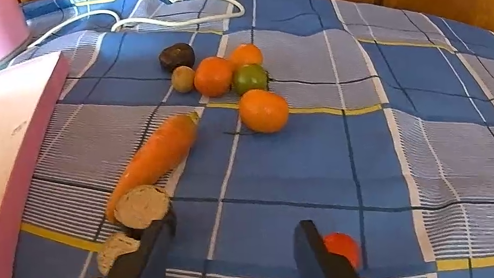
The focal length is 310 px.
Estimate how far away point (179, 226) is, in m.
0.187
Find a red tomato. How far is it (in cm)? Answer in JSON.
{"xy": [339, 243], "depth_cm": 15.2}
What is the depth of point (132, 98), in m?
0.298
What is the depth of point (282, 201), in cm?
19.5
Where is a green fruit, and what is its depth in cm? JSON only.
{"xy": [250, 75], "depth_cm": 27.2}
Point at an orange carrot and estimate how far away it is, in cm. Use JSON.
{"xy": [163, 150], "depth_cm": 21.2}
